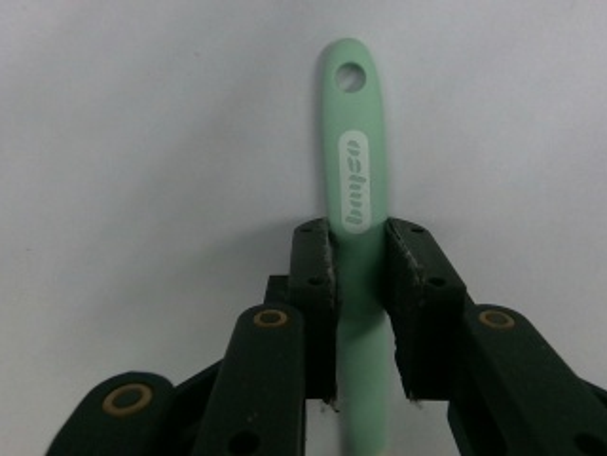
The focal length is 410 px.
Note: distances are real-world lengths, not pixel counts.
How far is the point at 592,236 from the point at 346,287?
7.0 cm

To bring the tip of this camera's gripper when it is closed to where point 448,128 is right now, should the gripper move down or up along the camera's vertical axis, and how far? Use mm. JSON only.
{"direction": "up", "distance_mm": 33}

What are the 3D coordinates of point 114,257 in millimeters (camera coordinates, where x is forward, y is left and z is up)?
(118, 53, -8)

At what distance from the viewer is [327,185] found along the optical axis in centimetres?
10.6

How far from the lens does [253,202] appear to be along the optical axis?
4.42 inches

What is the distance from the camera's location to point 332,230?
9.3cm

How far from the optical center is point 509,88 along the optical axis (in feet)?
0.333

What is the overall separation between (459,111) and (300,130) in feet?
0.135

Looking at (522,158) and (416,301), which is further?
(522,158)

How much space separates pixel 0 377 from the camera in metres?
0.128

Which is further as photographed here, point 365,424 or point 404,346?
point 365,424

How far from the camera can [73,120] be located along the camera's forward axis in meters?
0.113

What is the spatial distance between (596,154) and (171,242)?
0.115 meters

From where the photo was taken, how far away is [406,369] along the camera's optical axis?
0.078m

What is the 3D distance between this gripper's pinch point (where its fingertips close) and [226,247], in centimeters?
3.6

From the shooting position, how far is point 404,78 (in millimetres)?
104

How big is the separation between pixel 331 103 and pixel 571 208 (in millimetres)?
69

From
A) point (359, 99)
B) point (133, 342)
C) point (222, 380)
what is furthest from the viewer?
point (133, 342)

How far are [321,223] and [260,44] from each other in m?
0.049

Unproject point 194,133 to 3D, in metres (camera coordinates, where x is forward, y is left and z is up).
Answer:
(0.111, 0.029, 0.025)

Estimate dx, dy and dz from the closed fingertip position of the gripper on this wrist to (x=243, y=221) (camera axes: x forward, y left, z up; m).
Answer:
(0.000, 0.031, 0.009)

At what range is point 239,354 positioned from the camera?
6.2 cm

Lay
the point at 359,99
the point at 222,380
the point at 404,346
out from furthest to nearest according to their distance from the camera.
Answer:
1. the point at 359,99
2. the point at 404,346
3. the point at 222,380

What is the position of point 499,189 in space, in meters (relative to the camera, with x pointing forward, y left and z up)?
(0.106, -0.052, 0.010)

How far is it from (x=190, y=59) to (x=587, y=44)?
10.0cm

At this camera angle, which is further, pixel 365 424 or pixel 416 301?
pixel 365 424

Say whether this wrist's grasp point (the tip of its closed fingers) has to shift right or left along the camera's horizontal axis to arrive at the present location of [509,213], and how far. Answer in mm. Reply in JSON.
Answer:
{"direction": "right", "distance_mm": 40}
